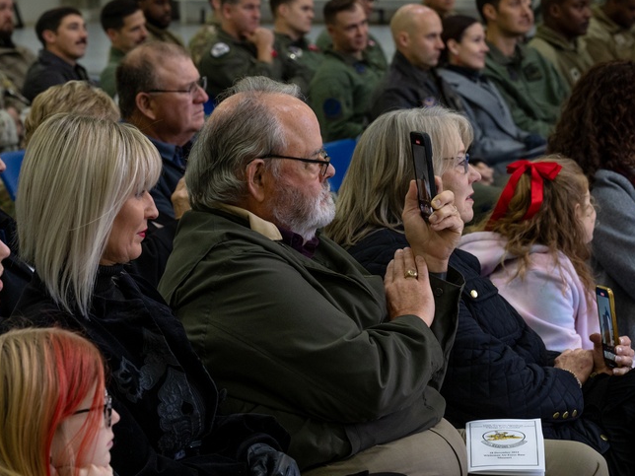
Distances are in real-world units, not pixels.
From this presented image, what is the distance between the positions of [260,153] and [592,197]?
4.62 feet

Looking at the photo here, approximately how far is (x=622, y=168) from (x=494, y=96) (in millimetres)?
2199

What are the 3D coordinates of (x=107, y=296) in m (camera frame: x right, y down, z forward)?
(-0.37, 0.10, 2.09)

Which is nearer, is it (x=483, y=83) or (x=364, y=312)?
(x=364, y=312)

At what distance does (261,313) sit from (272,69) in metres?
5.02

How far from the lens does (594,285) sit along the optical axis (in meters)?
3.18

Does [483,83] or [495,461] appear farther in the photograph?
[483,83]

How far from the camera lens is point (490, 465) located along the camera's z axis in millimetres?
2404

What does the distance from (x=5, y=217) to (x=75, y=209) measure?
1.10m

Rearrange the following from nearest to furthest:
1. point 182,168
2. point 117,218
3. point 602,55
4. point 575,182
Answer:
point 117,218, point 575,182, point 182,168, point 602,55

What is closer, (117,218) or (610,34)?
(117,218)

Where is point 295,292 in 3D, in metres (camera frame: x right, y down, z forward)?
(-0.04, 0.10, 2.23)

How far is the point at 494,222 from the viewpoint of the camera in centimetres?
319

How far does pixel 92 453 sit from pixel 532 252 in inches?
71.8

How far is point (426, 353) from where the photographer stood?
7.53 ft

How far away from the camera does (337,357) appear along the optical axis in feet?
7.10

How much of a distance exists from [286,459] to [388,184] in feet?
3.18

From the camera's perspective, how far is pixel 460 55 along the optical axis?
5.77 metres

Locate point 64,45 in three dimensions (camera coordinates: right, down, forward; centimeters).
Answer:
(-140, -106, 653)

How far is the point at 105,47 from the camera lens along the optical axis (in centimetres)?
1397

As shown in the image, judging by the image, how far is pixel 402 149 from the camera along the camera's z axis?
2819 mm

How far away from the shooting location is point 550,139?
378 centimetres

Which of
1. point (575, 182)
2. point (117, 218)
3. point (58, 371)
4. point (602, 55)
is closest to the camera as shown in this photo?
point (58, 371)
